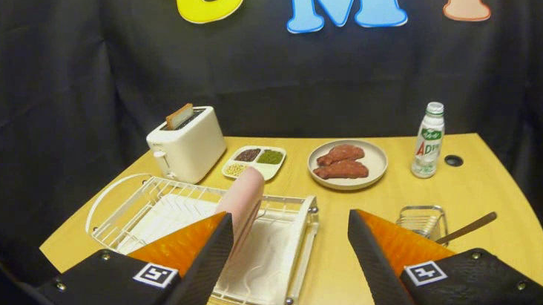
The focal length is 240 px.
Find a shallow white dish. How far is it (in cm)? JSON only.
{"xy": [374, 156], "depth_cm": 55.9}
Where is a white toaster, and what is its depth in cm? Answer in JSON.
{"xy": [187, 148], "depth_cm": 53.4}
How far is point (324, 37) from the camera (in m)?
0.630
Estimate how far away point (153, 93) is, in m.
0.797
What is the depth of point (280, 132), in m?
0.785
